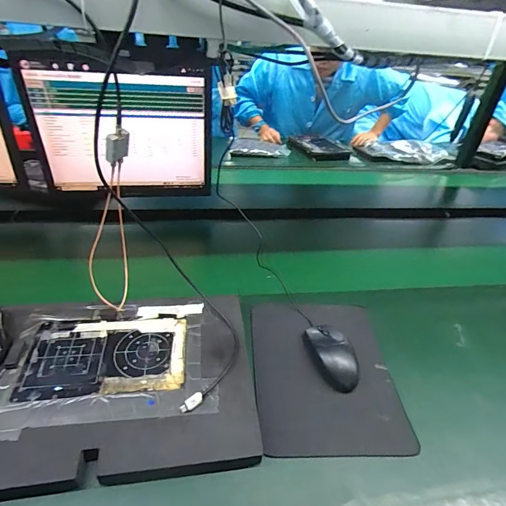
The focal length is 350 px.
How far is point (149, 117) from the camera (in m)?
0.72
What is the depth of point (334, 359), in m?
0.53
